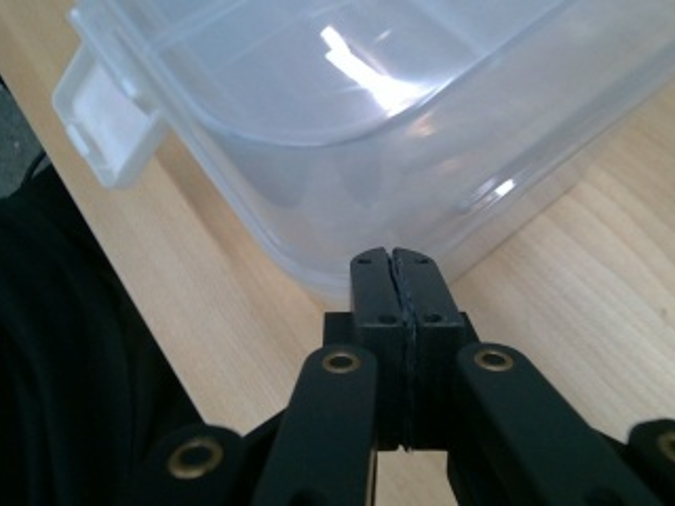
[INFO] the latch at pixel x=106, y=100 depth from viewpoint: 0.226 meters
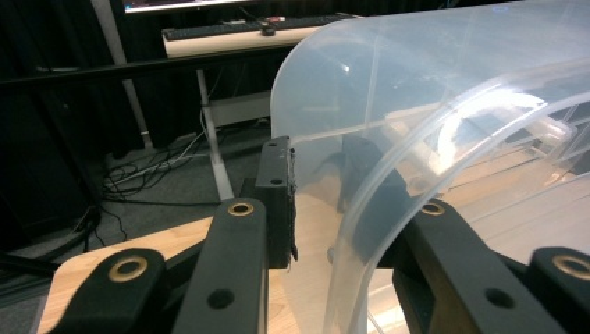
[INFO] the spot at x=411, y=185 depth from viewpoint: 0.072 meters
